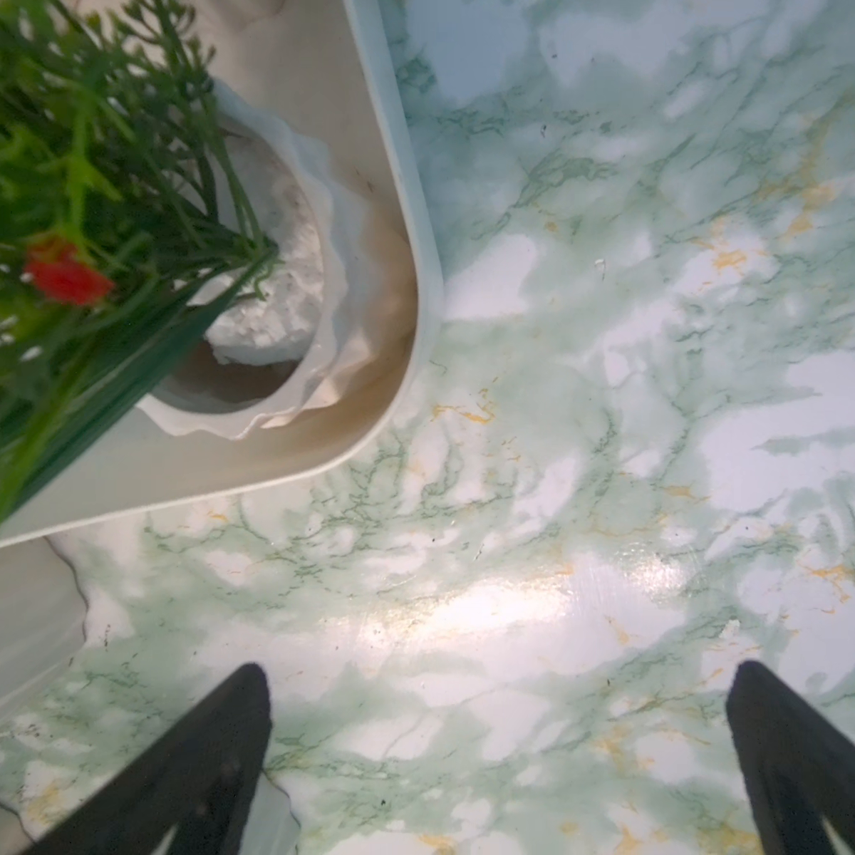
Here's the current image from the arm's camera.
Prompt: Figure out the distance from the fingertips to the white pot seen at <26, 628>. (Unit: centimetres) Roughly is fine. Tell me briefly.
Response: My estimate: 24cm.

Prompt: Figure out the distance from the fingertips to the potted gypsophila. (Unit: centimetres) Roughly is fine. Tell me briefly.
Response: My estimate: 11cm.

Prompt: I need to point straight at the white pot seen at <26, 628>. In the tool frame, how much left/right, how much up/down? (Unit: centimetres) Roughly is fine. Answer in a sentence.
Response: Shift 21cm to the left and 8cm down.

